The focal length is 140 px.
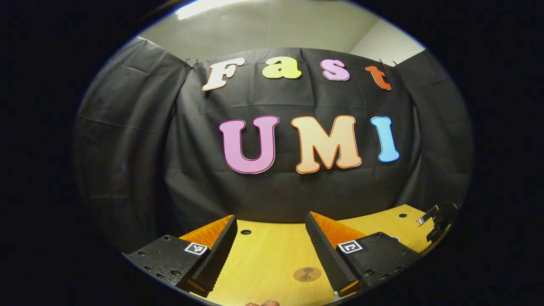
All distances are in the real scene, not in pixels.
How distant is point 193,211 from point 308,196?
25.70 inches

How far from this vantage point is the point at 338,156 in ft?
1.990

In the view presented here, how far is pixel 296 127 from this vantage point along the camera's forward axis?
618mm

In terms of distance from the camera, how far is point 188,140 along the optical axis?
666 millimetres

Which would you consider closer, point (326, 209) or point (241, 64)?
point (326, 209)

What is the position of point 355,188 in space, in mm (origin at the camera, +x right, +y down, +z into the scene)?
(426, 193, 590)

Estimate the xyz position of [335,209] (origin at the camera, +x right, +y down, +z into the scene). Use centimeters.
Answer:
(33.4, 32.6, 60.7)

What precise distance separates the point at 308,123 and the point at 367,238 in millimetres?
608

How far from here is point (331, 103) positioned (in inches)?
23.88

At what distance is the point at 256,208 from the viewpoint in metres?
0.653

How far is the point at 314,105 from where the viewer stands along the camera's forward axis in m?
0.618

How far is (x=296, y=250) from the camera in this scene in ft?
1.247

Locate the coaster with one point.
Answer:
(307, 273)

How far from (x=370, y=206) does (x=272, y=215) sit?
563mm

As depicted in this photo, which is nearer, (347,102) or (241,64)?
(347,102)

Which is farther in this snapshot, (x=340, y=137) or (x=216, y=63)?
(x=216, y=63)

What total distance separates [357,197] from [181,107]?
118.2cm

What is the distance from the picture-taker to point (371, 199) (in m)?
0.572
